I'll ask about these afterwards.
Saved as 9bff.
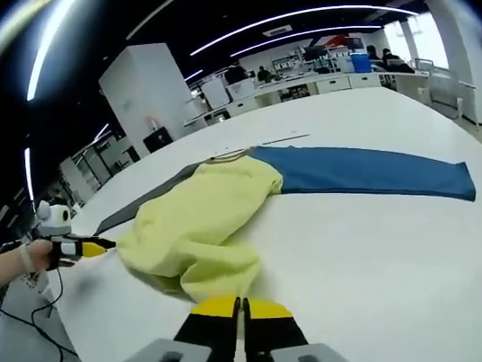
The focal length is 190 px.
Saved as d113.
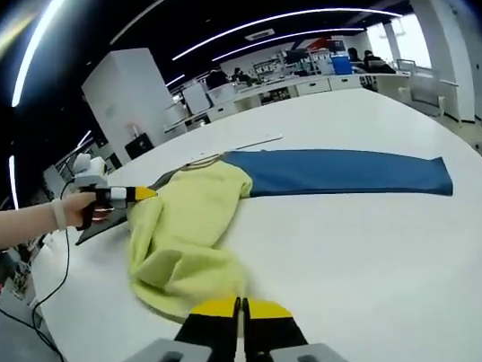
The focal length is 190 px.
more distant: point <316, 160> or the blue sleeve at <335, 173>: point <316, 160>
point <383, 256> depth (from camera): 0.120 meters
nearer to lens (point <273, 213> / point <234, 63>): point <273, 213>
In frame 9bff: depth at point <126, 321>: 0.156 meters
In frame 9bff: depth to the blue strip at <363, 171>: 0.231 meters
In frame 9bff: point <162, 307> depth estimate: 0.166 meters
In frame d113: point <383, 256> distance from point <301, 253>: 0.080 meters
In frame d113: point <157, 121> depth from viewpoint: 2.696 meters
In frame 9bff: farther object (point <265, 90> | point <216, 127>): point <265, 90>
